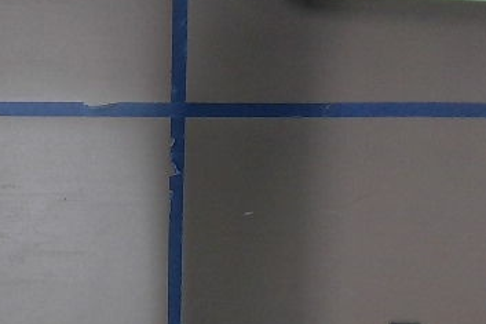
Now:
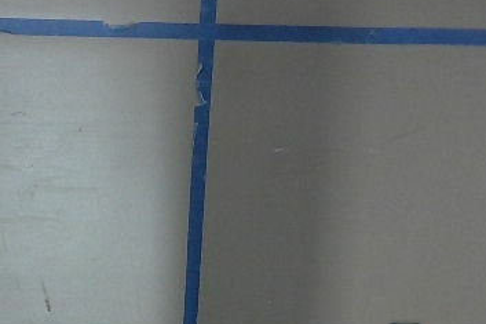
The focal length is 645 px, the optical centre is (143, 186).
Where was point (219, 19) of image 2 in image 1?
[188, 99]
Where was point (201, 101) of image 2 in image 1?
[175, 171]
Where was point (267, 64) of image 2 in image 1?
[234, 137]
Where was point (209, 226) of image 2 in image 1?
[187, 284]
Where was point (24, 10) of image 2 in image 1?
[10, 94]
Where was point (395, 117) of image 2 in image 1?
[353, 182]
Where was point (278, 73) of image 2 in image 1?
[244, 145]
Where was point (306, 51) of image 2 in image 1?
[269, 125]
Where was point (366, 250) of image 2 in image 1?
[333, 302]
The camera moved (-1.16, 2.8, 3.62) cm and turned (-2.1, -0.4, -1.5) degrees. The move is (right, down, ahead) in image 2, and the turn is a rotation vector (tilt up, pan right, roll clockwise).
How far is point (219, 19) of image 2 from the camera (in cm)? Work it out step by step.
In image 1: (188, 99)
Lens distortion: small
With the camera's turn undone = (188, 99) rotated by (2.1, 0.4, 1.5) degrees = (195, 76)
Shift in y = 76 - 19 = 57 px
Pixels from centre = 76 - 186 = -110 px
Depth = (focal length * move down - pixels from centre * move ahead) / shift = (645 * 2.8 - (-110) * 3.62) / 57 = (1806 - (-398.2)) / 57 = 2204.2 / 57 = 38.7 cm
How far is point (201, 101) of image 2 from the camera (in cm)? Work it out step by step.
In image 1: (175, 171)
Lens distortion: small
With the camera's turn undone = (175, 171) rotated by (2.1, 0.4, 1.5) degrees = (180, 148)
Shift in y = 148 - 101 = 47 px
Pixels from centre = 148 - 186 = -38 px
Depth = (focal length * move down - pixels from centre * move ahead) / shift = (645 * 2.8 - (-38) * 3.62) / 47 = (1806 - (-137.56)) / 47 = 1943.56 / 47 = 41.4 cm
